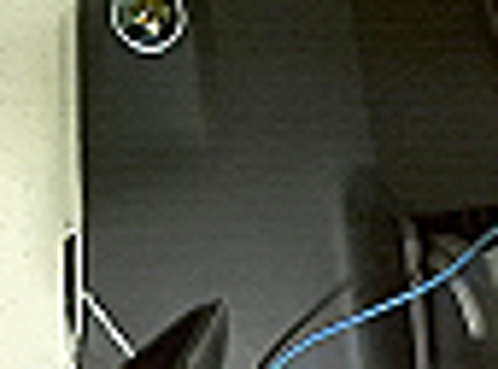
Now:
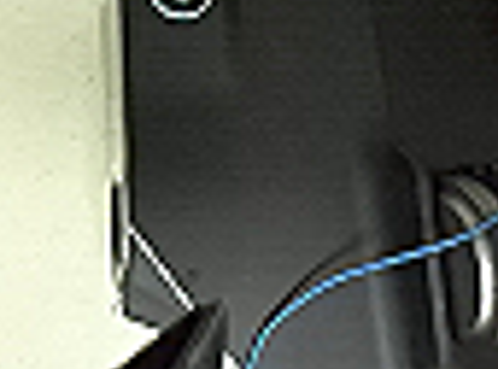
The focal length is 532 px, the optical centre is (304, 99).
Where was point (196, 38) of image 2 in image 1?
[164, 74]
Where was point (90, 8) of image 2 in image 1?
[49, 14]
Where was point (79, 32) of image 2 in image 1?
[36, 39]
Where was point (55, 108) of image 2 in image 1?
[8, 123]
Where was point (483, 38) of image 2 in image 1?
[472, 69]
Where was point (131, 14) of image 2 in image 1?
[91, 47]
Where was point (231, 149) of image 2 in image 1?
[201, 199]
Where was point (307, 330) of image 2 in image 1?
out of view
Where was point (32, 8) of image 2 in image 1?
out of view
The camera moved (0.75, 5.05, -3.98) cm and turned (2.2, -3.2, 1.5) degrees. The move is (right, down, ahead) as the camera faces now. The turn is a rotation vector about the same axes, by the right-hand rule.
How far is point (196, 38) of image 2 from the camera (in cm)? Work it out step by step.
Match in image 1: (164, 74)
Lens distortion: small
Without the rotation = (164, 74) rotated by (-2.2, 3.2, -1.5) degrees = (195, 98)
Disparity in y = 98 - 38 = 60 px
Pixels from centre = 98 - 99 = -1 px
Depth = (focal length * move down - pixels from centre * move ahead) / disparity = (532 * 5.05 - (-1) * (-3.98)) / 60 = (2686.6 - 3.98) / 60 = 2682.62 / 60 = 44.7 cm
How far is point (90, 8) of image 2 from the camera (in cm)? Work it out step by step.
Match in image 1: (49, 14)
Lens distortion: small
Without the rotation = (49, 14) rotated by (-2.2, 3.2, -1.5) degrees = (84, 43)
Disparity in y = 43 - 8 = 35 px
Pixels from centre = 43 - 99 = -56 px
Depth = (focal length * move down - pixels from centre * move ahead) / disparity = (532 * 5.05 - (-56) * (-3.98)) / 35 = (2686.6 - 222.88) / 35 = 2463.72 / 35 = 70.4 cm
